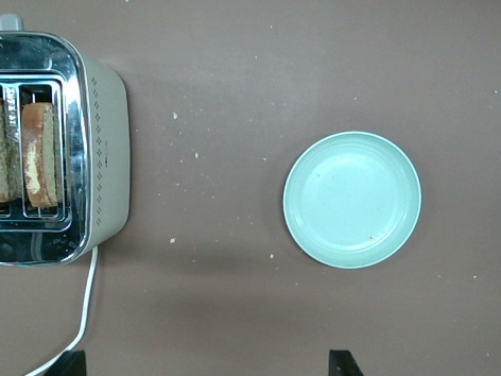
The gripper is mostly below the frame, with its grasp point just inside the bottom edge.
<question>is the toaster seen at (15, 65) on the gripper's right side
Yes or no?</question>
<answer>no</answer>
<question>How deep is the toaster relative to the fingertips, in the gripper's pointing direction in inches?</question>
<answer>10.7</answer>
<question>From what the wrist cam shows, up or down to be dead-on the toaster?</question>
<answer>up</answer>
